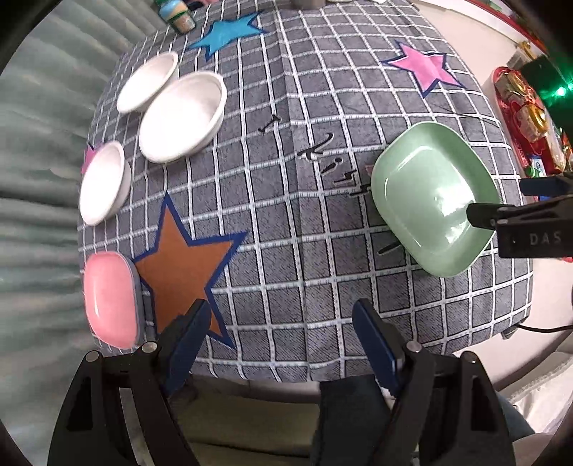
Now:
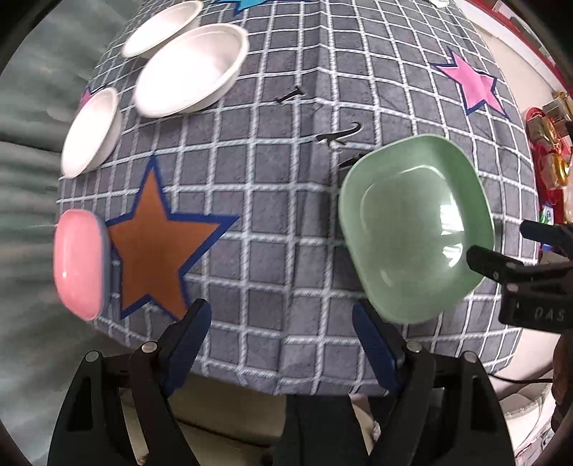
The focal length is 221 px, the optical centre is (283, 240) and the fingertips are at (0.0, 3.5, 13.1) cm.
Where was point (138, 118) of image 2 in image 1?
[145, 165]
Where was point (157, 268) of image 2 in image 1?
[185, 290]
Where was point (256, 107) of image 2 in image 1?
[245, 139]
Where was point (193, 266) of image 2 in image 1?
[217, 281]
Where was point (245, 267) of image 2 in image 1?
[261, 272]
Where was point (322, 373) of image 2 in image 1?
[346, 352]
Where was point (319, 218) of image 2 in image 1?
[313, 218]
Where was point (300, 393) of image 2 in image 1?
[331, 379]
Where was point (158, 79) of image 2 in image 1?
[157, 129]
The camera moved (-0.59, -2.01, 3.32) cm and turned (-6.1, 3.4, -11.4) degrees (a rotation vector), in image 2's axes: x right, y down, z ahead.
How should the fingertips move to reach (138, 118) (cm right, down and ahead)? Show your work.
Same point in image 1: (145, 165)
Lens distortion: too large to triangulate
Depth by eye ≈ 19.1 cm
Right of the camera ≈ -17.4 cm
Down from the camera ≈ -14.6 cm
From the fingertips = (right, down, depth) - fingertips = (-17.4, -14.6, 19.1) - (0.0, 3.5, 13.1) = (-17.4, -18.1, 6.0) cm
Would closing now pinch that exact spot? no
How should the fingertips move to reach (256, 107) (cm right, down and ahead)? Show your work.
Same point in image 1: (245, 139)
Lens distortion: too large to triangulate
Depth by eye ≈ 17.4 cm
Right of the camera ≈ -2.4 cm
Down from the camera ≈ -12.1 cm
From the fingertips = (right, down, depth) - fingertips = (-2.4, -12.1, 17.4) - (0.0, 3.5, 13.1) = (-2.4, -15.6, 4.3) cm
Would closing now pinch that exact spot? no
